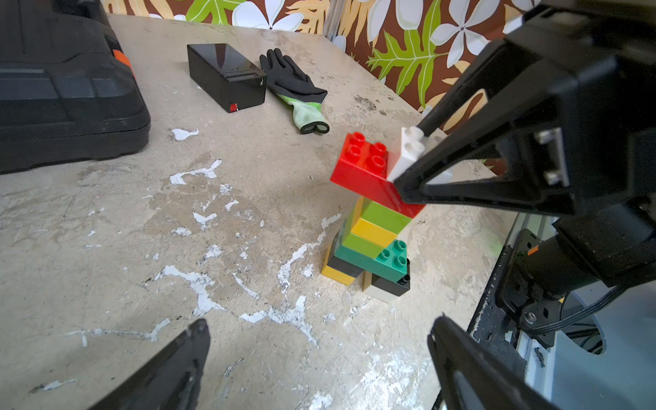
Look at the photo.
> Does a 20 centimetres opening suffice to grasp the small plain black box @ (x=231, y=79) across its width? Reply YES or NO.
YES
